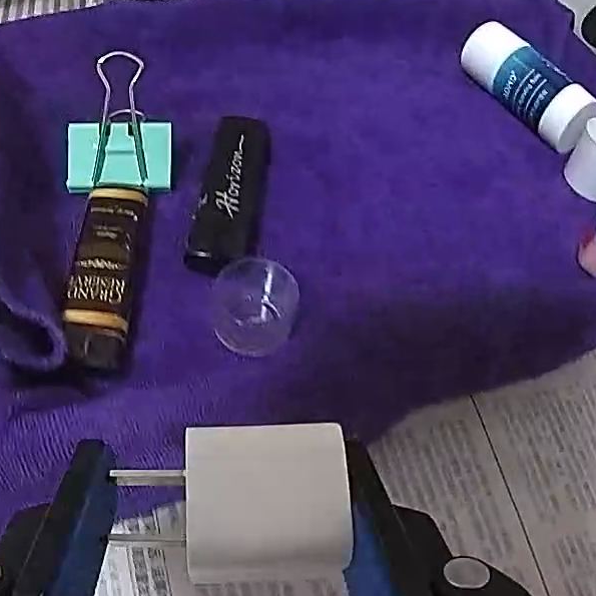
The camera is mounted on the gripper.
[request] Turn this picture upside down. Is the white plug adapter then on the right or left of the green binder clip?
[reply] Left
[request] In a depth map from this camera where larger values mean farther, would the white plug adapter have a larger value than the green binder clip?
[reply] No
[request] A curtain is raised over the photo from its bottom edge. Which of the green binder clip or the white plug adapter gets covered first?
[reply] The white plug adapter
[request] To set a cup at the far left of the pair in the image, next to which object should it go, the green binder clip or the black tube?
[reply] The green binder clip
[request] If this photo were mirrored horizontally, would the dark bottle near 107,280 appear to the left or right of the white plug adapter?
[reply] Right
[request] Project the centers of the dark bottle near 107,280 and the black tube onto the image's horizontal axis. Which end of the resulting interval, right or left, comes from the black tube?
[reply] Right
